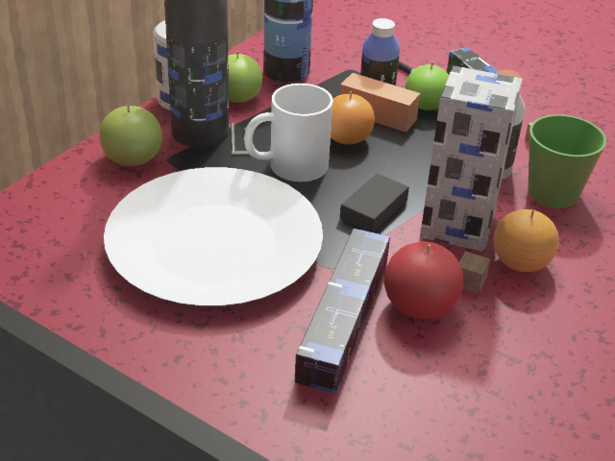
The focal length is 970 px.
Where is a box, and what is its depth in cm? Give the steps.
Location: (469, 157)
Endpoints: (449, 243), (484, 72)
Span in the image = √((484 − 449)² + (243 − 72)²) = 175 px
True span ≈ 20.2 cm
Distance = focal length × true span ÷ span in the image = 970 × 20.2 ÷ 175 = 112.0 cm
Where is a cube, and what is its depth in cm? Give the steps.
Location: (474, 271)
Endpoints: (466, 289), (477, 256)
Span in the image = √((477 − 466)² + (289 − 256)²) = 35 px
True span ≈ 3.8 cm
Distance = focal length × true span ÷ span in the image = 970 × 3.8 ÷ 35 = 105.3 cm
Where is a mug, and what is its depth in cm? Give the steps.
Location: (296, 133)
Endpoints: (284, 178), (290, 84)
Span in the image = √((290 − 284)² + (178 − 84)²) = 94 px
True span ≈ 11.7 cm
Distance = focal length × true span ÷ span in the image = 970 × 11.7 ÷ 94 = 120.7 cm
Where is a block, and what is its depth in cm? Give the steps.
Location: (384, 101)
Endpoints: (340, 90), (416, 113)
Span in the image = √((416 − 340)² + (113 − 90)²) = 79 px
True span ≈ 10.9 cm
Distance = focal length × true span ÷ span in the image = 970 × 10.9 ÷ 79 = 133.8 cm
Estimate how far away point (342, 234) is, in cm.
112.7
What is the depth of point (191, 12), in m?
1.14
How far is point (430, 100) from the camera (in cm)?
131.4
